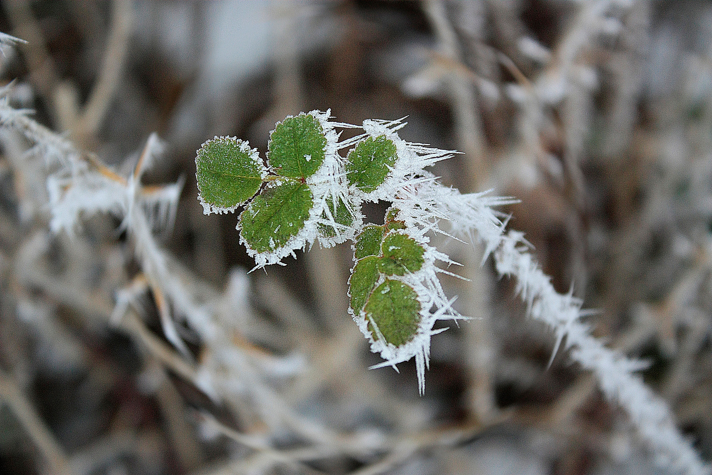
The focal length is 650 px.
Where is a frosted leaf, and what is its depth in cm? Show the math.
Location: (227, 173)
Edges: (216, 212), (237, 138)
Size in pixels = sqrt((237 - 216)^2 + (212 - 138)^2) = 77 px
Physical size: about 1.7 cm
Depth = focal length * physical size / size in pixels = 650 * 1.7 / 77 = 14.4 cm
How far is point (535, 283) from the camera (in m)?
0.180
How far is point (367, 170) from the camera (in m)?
0.140
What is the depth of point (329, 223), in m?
0.141
